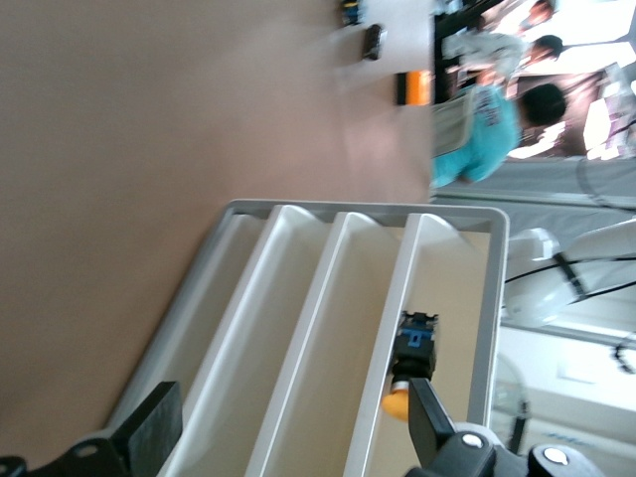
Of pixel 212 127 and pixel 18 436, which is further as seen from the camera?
pixel 212 127

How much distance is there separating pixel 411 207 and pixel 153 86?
0.815 ft

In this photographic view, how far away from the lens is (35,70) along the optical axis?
251 mm

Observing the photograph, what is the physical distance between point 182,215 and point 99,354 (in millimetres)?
142

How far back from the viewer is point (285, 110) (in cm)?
52.3

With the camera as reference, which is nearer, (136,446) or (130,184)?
(136,446)

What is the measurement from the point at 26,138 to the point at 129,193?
84 mm

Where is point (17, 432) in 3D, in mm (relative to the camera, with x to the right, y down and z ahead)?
(-210, 131, 265)

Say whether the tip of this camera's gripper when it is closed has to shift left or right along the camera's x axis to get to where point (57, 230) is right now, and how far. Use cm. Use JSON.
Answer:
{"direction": "left", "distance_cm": 17.9}

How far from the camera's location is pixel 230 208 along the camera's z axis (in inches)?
16.56

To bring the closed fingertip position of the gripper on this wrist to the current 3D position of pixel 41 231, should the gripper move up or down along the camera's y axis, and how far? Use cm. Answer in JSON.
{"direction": "up", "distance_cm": 7.0}

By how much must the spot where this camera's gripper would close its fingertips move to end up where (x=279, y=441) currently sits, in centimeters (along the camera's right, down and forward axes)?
(-1.8, 7.5, 10.1)

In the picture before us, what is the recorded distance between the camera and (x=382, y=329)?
0.273m

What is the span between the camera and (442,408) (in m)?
0.124

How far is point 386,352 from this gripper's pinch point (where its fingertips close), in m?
0.113

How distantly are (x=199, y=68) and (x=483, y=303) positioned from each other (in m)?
0.336

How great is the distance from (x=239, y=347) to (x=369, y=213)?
0.543ft

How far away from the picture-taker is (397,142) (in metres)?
1.027

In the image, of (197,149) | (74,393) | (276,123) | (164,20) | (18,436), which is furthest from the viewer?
(276,123)

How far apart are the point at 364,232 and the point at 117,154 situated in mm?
219

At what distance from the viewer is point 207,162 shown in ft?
1.316

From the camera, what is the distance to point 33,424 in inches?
10.74

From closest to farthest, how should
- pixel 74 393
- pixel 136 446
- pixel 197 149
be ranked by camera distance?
1. pixel 136 446
2. pixel 74 393
3. pixel 197 149

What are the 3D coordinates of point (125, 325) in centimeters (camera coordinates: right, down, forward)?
(-17.0, 7.2, 33.2)

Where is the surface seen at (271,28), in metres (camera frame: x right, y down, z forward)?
(-0.061, -0.265, 0.473)

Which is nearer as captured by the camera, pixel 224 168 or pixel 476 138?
pixel 224 168

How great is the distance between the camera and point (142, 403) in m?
0.130
